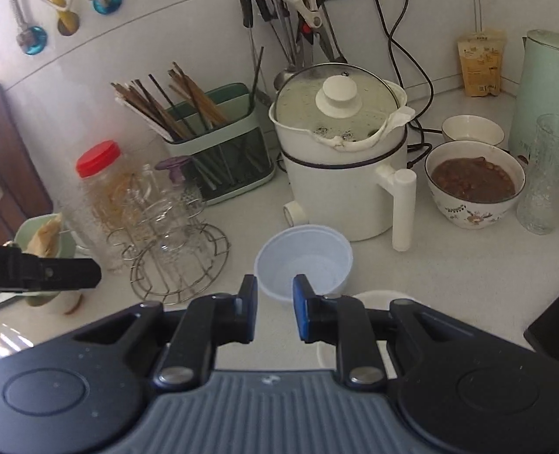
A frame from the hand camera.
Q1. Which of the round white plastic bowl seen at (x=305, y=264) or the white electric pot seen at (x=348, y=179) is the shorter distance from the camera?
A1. The white electric pot.

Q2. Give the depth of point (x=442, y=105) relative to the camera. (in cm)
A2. 67.6 cm.

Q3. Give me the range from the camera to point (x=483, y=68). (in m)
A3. 0.626 m.

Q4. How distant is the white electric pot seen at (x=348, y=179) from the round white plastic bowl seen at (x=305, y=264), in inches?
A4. 5.3 in.

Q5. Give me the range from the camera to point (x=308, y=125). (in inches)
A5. 14.5 in.

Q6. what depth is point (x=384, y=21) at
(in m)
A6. 0.553 m.

